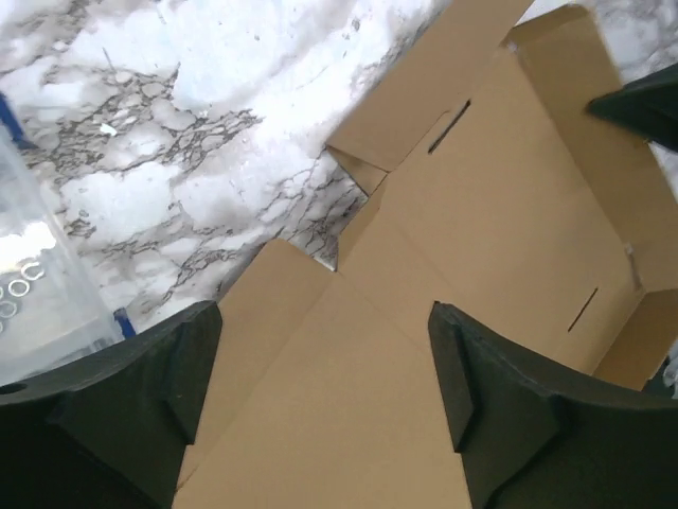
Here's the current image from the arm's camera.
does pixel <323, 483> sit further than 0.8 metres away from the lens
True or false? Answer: false
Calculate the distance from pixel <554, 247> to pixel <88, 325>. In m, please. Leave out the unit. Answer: 0.399
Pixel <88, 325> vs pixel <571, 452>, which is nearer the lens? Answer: pixel <571, 452>
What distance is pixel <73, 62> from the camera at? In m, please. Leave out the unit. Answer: 0.227
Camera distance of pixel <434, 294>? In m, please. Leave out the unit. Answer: 0.352
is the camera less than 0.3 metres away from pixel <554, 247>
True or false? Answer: false
